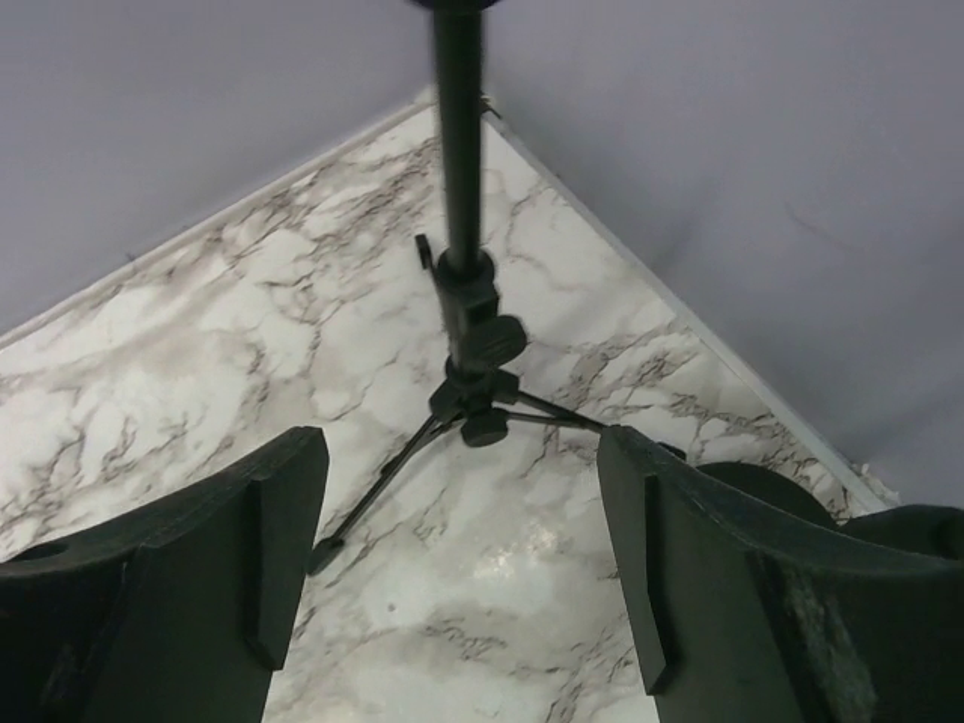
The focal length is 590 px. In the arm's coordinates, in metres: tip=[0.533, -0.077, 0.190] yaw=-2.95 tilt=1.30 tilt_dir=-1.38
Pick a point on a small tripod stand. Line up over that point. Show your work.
Small tripod stand: pixel (487, 338)
Where the gripper would land: (478, 540)
Gap right in the picture ~ 0.007 m
Gap up in the picture ~ 0.039 m
Picture right, in the arm's axes = (cos(yaw), sin(yaw)) = (cos(-2.95), sin(-2.95)) = (-0.982, -0.190)
Picture up, in the arm's axes = (-sin(yaw), cos(yaw)) = (0.190, -0.982)
Move = gap right * picture right + gap up * picture up = 0.007 * (-0.982, -0.190) + 0.039 * (0.190, -0.982) = (0.001, -0.040) m
Goal = tip + move = (0.533, -0.077) + (0.001, -0.040) = (0.534, -0.117) m
Length of the move = sqrt(0.001**2 + (-0.040)**2) = 0.040 m
Already lined up (within 0.02 m)? 0.040 >= 0.02, so no
